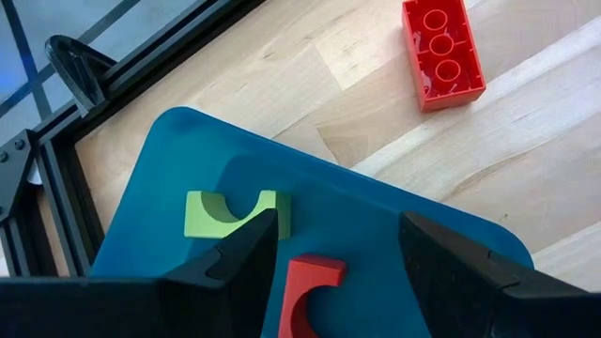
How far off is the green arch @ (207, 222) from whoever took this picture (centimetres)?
The depth is 18.2cm.
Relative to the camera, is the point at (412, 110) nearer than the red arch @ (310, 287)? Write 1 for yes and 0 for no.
0
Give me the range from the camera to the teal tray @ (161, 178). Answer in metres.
0.175m, roughly.
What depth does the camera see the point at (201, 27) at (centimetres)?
It's roughly 23.0cm from the lens.
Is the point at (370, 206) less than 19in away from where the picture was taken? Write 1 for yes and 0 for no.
1
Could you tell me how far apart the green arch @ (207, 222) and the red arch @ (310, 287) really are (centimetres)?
It's about 7.2cm.
